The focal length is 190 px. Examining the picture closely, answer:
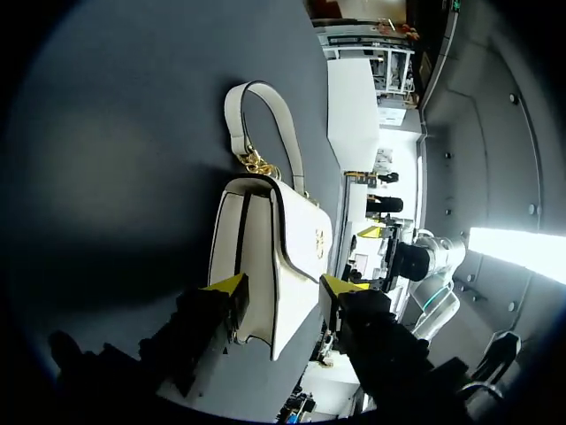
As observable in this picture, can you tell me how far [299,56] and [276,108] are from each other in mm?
182

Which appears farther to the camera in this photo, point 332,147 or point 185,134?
point 332,147

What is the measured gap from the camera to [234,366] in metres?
0.17

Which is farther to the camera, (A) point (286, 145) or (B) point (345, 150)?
(B) point (345, 150)

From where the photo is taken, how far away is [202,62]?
96 mm

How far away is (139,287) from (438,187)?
17.213 feet

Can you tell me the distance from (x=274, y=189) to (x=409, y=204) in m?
5.42

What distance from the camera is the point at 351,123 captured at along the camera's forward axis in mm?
457

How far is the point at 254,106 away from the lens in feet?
0.55

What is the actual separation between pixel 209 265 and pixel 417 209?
5453 millimetres

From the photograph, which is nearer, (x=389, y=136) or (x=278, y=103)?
(x=278, y=103)

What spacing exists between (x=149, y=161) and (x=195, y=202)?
4.5 cm

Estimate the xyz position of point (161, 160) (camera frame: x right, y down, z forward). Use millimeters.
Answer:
(-70, -29, 89)

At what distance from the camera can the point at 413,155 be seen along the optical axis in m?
4.20

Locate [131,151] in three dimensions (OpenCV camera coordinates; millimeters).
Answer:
(-79, -31, 70)

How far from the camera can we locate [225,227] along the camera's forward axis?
0.13 meters

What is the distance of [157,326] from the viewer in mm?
86

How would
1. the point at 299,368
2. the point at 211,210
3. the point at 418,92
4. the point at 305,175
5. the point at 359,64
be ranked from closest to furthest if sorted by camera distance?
the point at 211,210 < the point at 305,175 < the point at 359,64 < the point at 299,368 < the point at 418,92

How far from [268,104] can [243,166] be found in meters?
0.09

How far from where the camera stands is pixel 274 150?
8.55 inches

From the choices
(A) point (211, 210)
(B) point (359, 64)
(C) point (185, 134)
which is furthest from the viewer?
(B) point (359, 64)

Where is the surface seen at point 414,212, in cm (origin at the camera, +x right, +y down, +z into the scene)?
(360.1, 3.1, 421.6)

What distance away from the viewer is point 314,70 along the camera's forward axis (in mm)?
349
